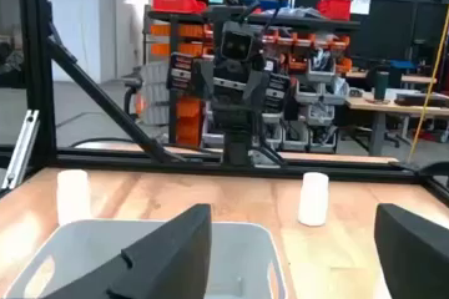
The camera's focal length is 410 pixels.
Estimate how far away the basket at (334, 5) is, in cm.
237.0
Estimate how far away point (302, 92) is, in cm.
232.0
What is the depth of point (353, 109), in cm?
267.4
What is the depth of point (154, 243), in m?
0.079
